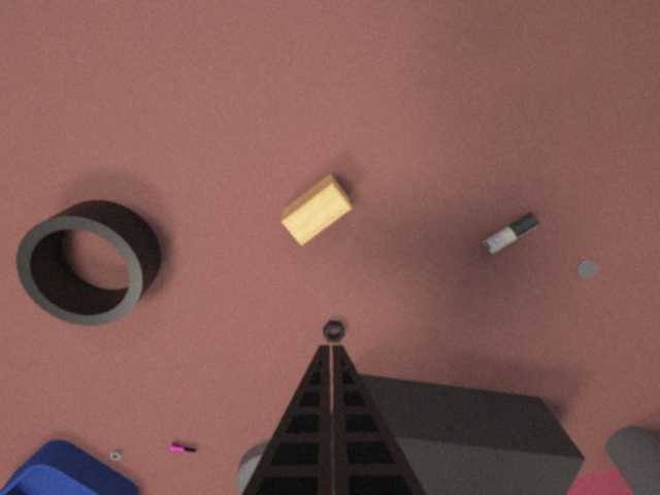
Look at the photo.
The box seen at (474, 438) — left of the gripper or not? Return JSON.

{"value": false}

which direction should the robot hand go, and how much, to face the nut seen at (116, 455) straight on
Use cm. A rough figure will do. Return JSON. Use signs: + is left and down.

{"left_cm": 23, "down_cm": 27}

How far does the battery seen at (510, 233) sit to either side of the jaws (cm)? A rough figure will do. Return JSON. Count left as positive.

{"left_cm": -16}

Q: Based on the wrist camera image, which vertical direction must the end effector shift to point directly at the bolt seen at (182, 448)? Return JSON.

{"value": "down"}

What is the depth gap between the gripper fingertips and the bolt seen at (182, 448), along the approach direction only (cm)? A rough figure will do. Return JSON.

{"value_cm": 20}

